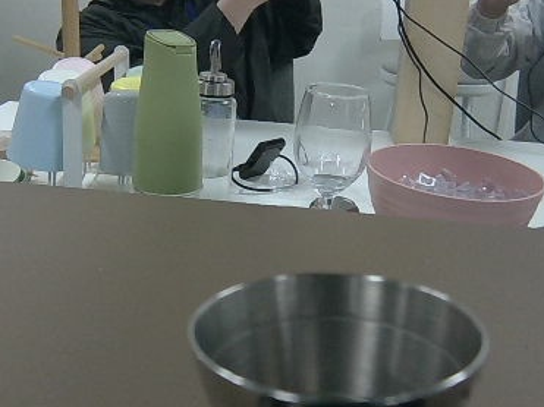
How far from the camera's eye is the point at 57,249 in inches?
19.76

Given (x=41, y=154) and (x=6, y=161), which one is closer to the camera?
(x=41, y=154)

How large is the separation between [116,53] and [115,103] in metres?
0.178

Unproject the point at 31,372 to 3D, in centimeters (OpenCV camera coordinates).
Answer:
(-12.9, 9.1, 36.7)

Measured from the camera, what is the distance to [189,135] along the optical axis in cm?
65.5

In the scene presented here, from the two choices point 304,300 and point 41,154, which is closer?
point 304,300

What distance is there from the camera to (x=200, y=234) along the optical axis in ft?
1.781

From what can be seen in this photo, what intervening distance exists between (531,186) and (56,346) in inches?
22.11

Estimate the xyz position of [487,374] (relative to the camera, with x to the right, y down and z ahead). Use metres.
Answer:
(0.123, 0.098, 0.393)

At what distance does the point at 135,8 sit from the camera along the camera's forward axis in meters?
1.331

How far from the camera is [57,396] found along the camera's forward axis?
0.350 metres

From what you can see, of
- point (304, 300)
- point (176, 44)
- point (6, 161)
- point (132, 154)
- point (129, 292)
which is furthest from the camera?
point (6, 161)

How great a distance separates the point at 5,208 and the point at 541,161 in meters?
0.901

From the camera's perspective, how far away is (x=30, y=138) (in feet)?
2.342

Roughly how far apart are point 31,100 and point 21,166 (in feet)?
0.240

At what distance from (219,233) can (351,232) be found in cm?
11.0

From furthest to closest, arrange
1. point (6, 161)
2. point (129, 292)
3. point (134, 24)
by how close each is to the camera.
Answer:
point (134, 24) > point (6, 161) > point (129, 292)

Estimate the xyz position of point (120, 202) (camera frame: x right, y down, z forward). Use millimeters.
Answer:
(-131, -1, 592)

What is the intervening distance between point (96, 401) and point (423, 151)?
1.942 ft

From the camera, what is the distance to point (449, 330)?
0.196 metres

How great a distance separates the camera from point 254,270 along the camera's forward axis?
0.493 metres

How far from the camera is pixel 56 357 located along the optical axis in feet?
1.244

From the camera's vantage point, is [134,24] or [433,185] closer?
[433,185]
